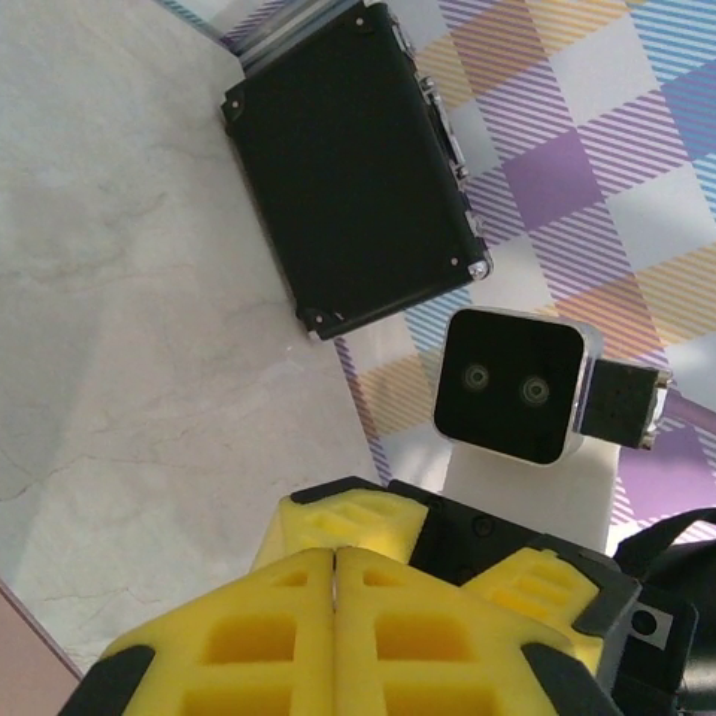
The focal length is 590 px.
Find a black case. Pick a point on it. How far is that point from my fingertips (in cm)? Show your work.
Where the fingertips would meet: pixel (335, 581), depth ≈ 9.3 cm
Black case: pixel (340, 133), depth ≈ 59.5 cm
Ahead = object depth − fingertip depth = 59.5 − 9.3 = 50.2 cm
Right of the fingertips ≈ 1.0 cm
Down from the fingertips ≈ -26.6 cm
Distance = √(ahead² + right² + down²) = √(50.2² + 1.0² + (-26.6)²) = 56.8 cm
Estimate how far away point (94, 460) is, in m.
0.369
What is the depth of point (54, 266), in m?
0.392
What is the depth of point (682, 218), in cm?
61.3
